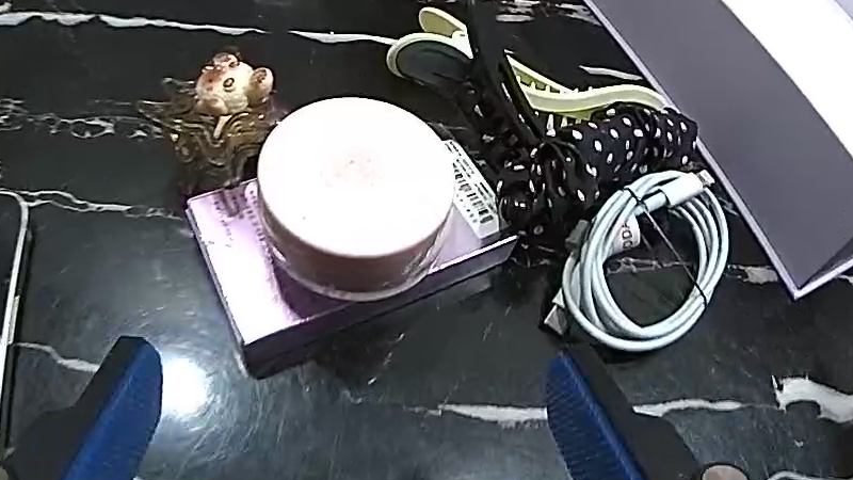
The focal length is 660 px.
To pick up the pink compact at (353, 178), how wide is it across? About 4.8 cm
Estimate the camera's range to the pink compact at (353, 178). About 16.2 cm
